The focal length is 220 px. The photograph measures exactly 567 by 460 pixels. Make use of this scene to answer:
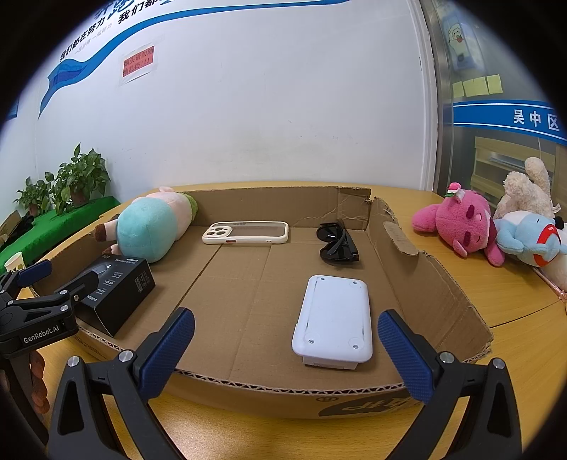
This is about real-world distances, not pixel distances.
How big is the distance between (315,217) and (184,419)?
15.34 inches

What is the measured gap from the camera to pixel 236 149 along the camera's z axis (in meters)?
0.884

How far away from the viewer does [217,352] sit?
181 millimetres

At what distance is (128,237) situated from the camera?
272 mm

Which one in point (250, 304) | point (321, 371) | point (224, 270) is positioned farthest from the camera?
point (224, 270)

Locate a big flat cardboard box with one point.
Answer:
[443,283]

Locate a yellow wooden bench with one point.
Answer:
(514, 304)

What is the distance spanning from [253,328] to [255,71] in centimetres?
98.6

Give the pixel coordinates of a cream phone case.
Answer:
[245, 233]

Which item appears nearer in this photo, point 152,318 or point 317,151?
point 152,318

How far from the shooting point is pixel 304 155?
88.2cm

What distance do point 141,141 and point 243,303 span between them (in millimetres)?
1087

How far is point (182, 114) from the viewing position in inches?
31.87

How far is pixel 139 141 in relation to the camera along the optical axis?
855 millimetres

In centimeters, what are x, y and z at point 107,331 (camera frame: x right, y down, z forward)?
(-19.0, 9.6, 16.6)

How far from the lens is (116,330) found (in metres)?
0.179

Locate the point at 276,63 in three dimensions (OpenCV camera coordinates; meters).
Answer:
(-0.025, -0.776, 0.705)

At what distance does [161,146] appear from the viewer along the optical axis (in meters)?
0.874

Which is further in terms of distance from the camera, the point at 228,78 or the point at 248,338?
the point at 228,78

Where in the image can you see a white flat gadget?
(333, 318)

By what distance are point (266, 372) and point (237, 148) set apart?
91.0cm

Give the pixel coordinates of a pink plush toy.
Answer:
(457, 223)
